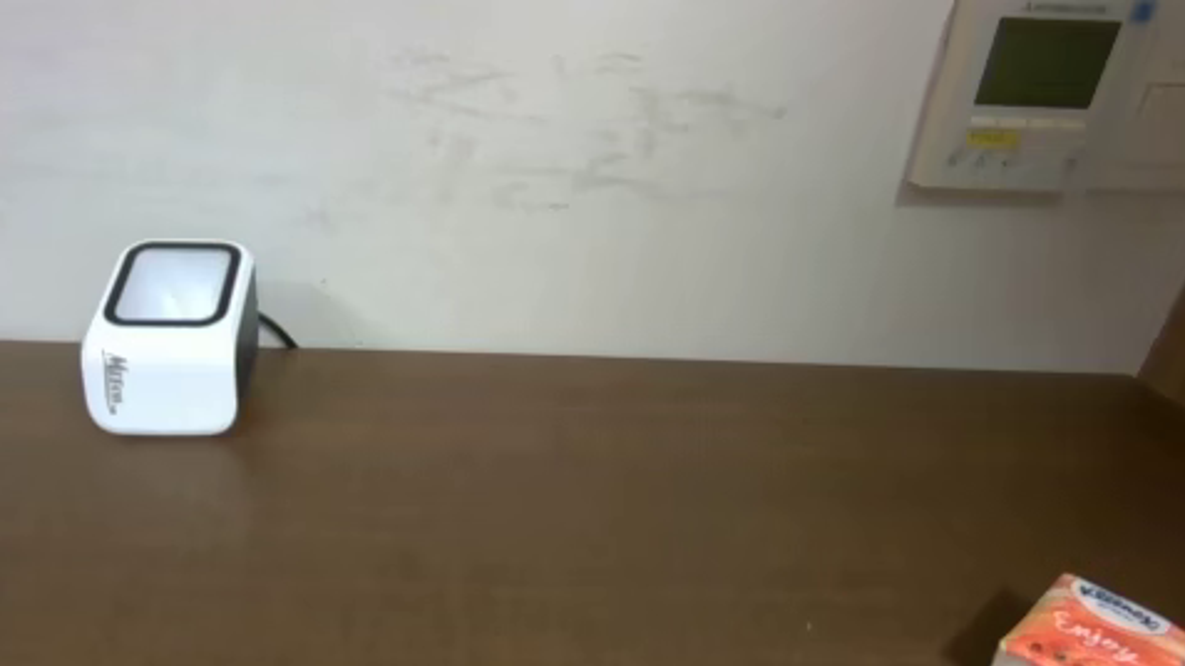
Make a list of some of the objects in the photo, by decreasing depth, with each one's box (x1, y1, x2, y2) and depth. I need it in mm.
white wall thermostat: [909, 0, 1155, 191], 530 mm
white barcode scanner box: [82, 241, 258, 435], 468 mm

